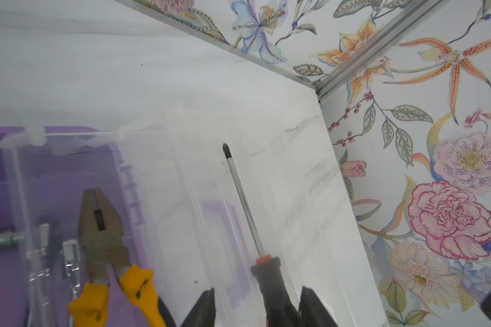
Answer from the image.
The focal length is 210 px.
Which sideways direction should the gripper take to line up with the screwdriver at (284, 325)?

right

Which way along the left-right axis of the frame is the hand from the pliers at (101, 228)?

right

If the screwdriver at (284, 325) were slid to the pliers at (101, 228), which way would it move in the image, down or up?

up

fingertips past the screwdriver at (284, 325) after moving the gripper 5 cm forward?

yes

